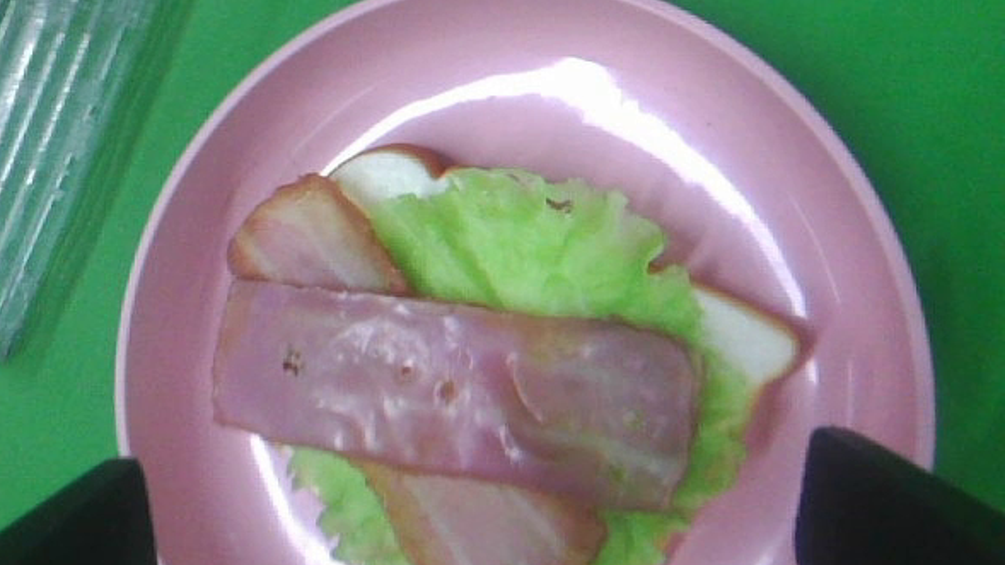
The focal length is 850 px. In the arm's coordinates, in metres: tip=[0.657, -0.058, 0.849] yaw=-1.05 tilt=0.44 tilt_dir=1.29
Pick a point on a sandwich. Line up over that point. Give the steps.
Sandwich: at (476, 419)
Where the gripper would land: (561, 402)
Offset right in the image ≈ -0.020 m
Offset up in the image ≈ -0.005 m
Image right, in the arm's axes = (cos(yaw), sin(yaw)) = (cos(-1.05), sin(-1.05)) = (0.498, -0.867)
Image up, in the arm's axes = (-sin(yaw), cos(yaw)) = (0.867, 0.498)
Move = offset right * image right + offset up * image up = -0.020 * (0.498, -0.867) + (-0.005) * (0.867, 0.498) = (-0.014, 0.015) m
Goal = tip + move = (0.657, -0.058) + (-0.014, 0.015) = (0.643, -0.043) m
Distance to move = sqrt((-0.014)^2 + 0.015^2) = 0.021 m
Lined up before moving (within 0.02 m)? 0.021 >= 0.02, so no
